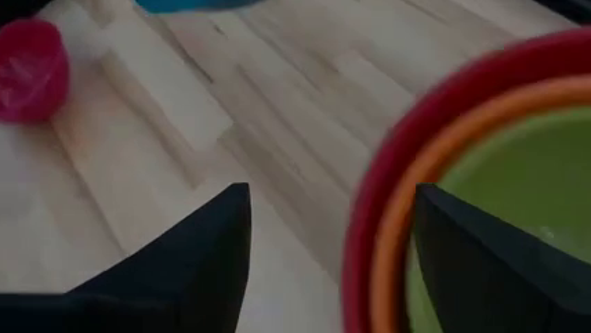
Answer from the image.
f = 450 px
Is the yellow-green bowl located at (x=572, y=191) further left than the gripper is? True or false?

false

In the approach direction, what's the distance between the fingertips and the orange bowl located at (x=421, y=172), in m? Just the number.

0.111

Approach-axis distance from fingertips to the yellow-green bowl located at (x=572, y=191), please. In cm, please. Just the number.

12.8

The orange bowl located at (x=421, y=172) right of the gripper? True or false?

true

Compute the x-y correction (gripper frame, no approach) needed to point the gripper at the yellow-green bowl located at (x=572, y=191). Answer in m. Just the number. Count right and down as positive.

[0.151, 0.070]

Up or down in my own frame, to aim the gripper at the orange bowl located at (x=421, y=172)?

down

